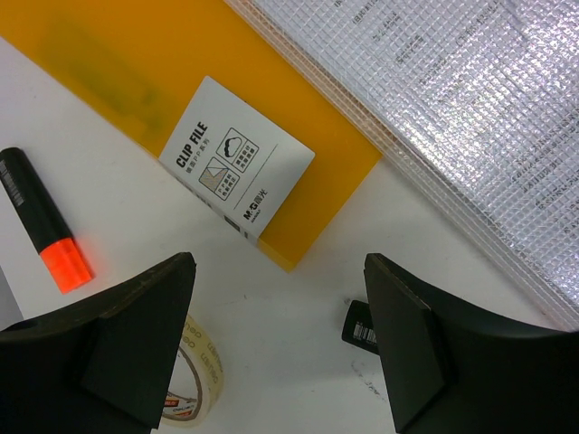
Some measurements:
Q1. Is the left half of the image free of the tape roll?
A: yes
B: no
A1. B: no

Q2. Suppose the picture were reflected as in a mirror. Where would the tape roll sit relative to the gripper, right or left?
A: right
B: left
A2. A: right

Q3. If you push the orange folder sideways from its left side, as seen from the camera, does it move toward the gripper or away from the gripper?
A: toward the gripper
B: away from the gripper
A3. A: toward the gripper

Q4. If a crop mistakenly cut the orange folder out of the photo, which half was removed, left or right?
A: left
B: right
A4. A: left

